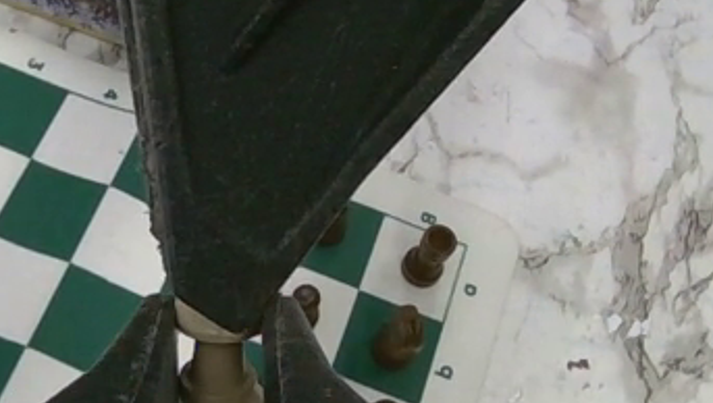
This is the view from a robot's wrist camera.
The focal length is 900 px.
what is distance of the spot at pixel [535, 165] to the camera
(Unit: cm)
41.6 centimetres.
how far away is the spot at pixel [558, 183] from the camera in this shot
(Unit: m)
0.414 metres.
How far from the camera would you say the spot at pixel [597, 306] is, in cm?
39.1 centimetres.
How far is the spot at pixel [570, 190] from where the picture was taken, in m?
0.414 metres.
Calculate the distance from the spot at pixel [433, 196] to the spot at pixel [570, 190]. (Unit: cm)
6.4 centimetres.
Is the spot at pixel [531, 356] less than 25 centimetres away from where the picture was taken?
No.
